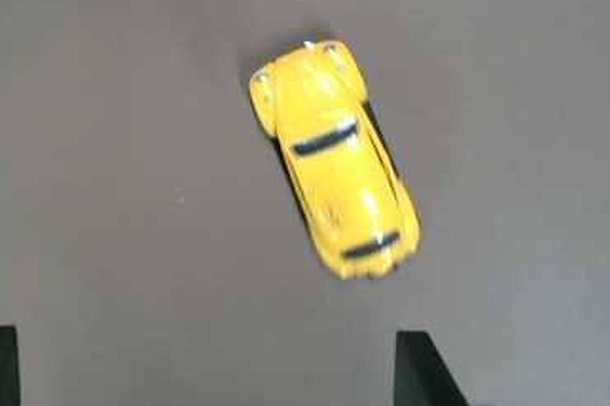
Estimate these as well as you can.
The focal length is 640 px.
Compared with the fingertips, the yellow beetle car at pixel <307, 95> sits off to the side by 33mm right.
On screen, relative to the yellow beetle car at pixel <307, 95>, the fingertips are lower.
